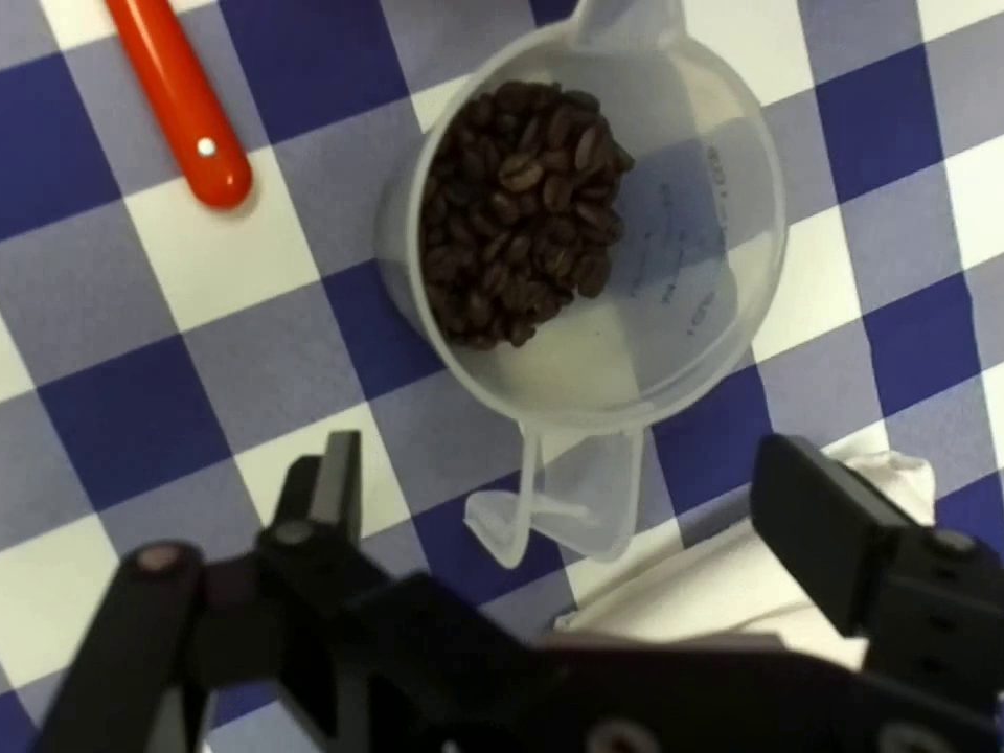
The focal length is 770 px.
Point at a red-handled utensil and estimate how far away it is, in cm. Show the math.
Pixel: (186, 116)
Edges: (153, 112), (211, 83)
Span in pixels = sqrt((211 - 153)^2 + (112 - 83)^2) = 65 px
Real span: about 1.8 cm
Depth = focal length * real span / span in pixels = 770 * 1.8 / 65 = 21.3 cm
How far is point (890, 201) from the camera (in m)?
0.27
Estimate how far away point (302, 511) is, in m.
0.13
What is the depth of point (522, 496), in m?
0.25
